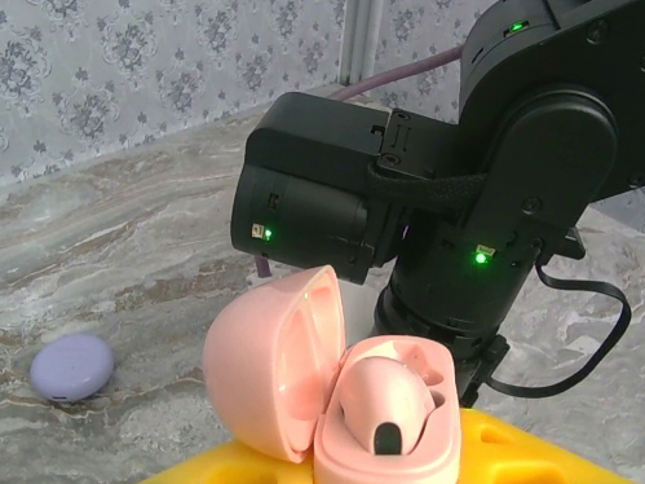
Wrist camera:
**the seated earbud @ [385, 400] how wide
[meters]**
It's about 0.013 m across.

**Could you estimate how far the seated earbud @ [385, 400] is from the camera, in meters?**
Close to 0.067 m.

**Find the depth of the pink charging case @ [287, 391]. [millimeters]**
Its depth is about 69 mm.

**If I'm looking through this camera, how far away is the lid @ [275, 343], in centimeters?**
Its depth is about 6.6 cm.

